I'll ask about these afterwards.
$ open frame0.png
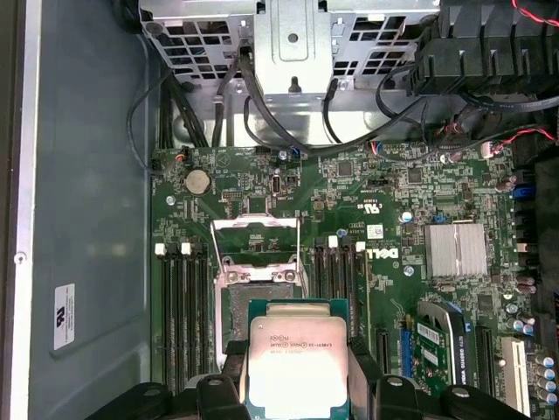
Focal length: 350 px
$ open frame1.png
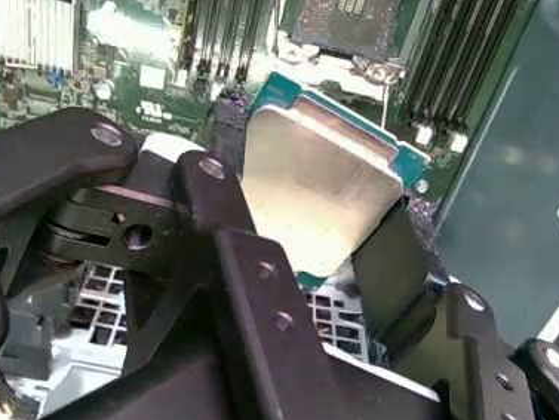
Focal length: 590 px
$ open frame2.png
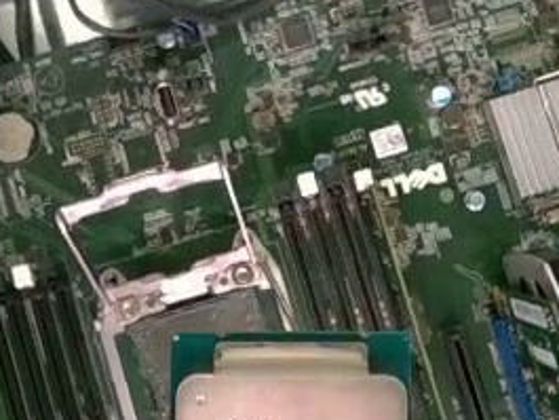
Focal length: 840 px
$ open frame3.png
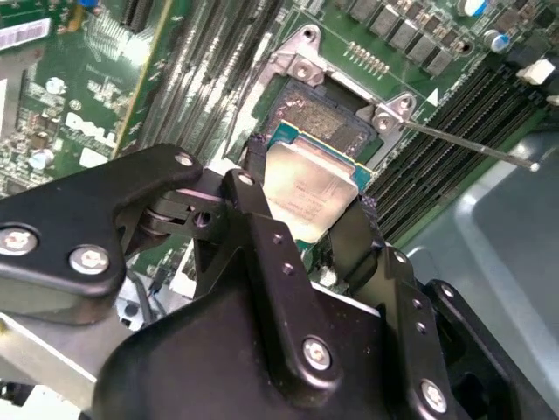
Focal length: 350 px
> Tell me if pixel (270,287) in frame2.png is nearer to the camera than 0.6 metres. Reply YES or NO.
YES
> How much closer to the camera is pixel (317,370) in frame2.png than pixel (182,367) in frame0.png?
0.116 metres
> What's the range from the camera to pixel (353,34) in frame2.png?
0.339 metres
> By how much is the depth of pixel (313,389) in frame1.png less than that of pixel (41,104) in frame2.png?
0.266 metres
